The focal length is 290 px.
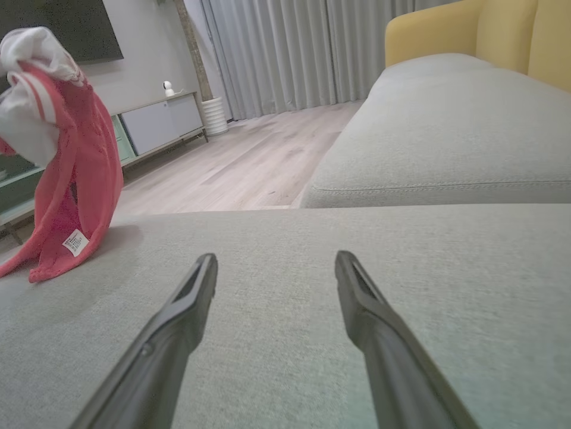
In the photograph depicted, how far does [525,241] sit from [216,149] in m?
2.659

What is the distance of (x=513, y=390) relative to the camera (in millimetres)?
125

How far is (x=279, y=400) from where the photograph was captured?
14.1 cm

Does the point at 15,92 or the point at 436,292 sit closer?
the point at 436,292

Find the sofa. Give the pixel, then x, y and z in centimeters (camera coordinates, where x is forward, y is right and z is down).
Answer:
[426, 297], at (18.3, 8.8, 5.2)

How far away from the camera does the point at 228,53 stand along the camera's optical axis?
12.237ft

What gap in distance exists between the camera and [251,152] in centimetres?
226.7

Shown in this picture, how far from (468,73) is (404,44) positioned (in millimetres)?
1501

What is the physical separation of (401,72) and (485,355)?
5.840ft

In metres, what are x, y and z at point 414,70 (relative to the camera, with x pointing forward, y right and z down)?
(1.506, 0.631, -0.700)

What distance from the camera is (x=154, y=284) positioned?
0.259 m

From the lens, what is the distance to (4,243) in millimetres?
1604

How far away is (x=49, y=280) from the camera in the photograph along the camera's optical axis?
314mm

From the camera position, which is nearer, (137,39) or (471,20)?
(471,20)

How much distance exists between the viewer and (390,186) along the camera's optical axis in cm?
47.2

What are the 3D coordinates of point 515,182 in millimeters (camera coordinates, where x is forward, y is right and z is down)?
(406, 311, -43)

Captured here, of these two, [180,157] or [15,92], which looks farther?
[180,157]

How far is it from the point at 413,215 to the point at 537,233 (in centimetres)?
9.7
